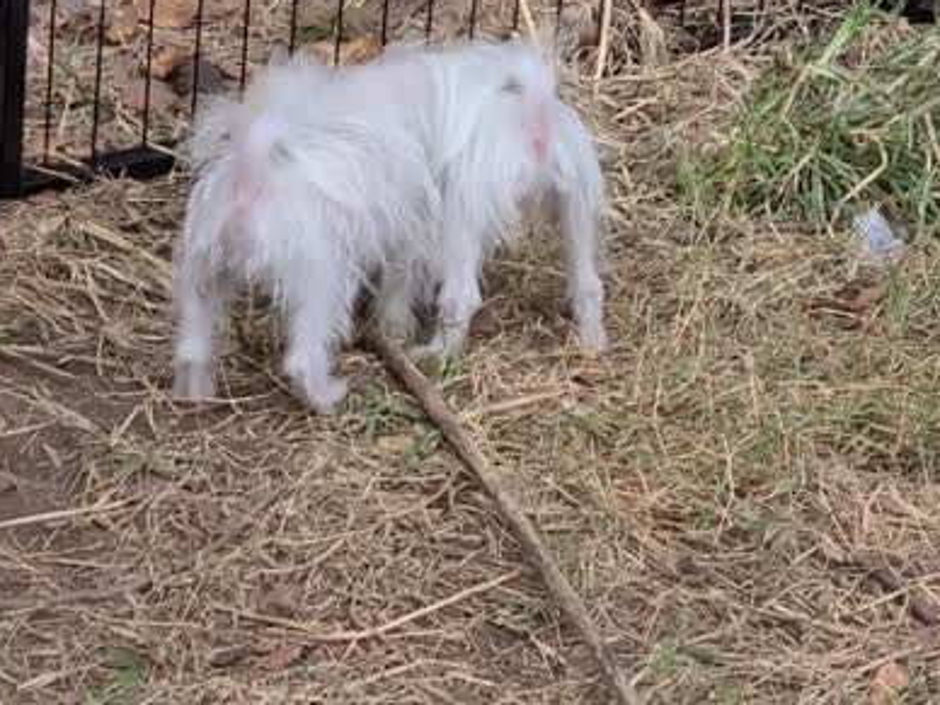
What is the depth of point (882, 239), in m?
5.246
